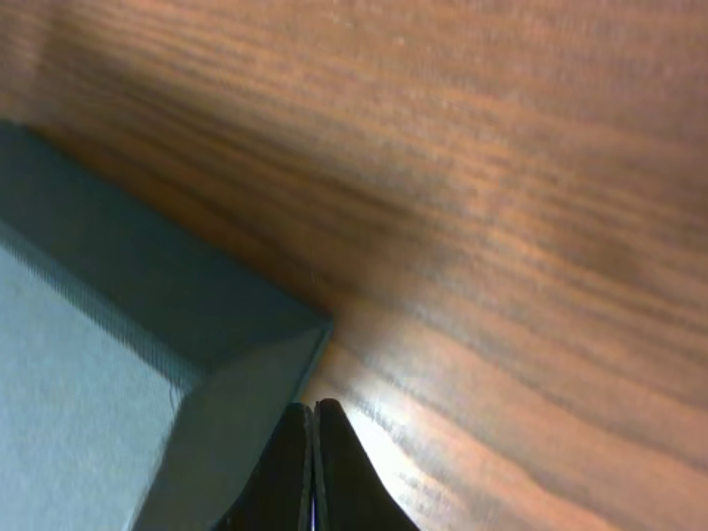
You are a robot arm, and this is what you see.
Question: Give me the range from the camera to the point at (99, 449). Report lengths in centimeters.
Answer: Approximately 11.1cm.

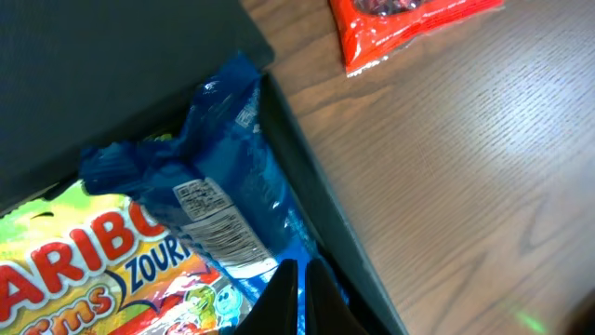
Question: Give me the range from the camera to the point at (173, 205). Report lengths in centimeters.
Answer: Approximately 8.8cm.

